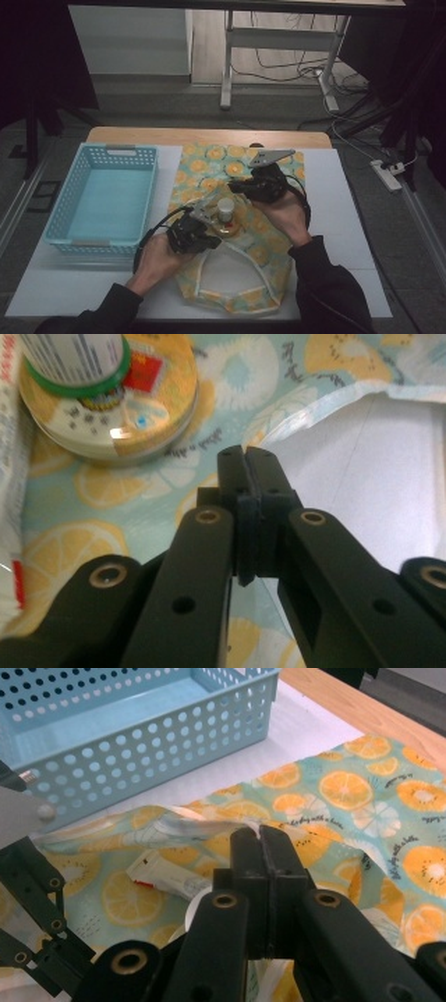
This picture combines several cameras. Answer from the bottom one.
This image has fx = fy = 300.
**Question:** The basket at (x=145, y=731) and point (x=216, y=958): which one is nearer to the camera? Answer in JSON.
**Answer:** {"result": "point (x=216, y=958)"}

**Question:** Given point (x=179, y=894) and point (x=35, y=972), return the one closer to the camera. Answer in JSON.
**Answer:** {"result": "point (x=35, y=972)"}

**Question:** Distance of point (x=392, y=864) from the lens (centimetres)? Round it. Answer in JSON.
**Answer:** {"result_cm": 25}

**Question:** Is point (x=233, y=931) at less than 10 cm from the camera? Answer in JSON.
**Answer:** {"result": true}

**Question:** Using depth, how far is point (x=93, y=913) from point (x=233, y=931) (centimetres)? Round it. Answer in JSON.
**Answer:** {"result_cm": 21}

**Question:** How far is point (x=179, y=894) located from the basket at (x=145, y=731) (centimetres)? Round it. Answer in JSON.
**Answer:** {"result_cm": 15}

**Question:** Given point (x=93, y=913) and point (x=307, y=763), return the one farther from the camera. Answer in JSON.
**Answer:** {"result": "point (x=307, y=763)"}

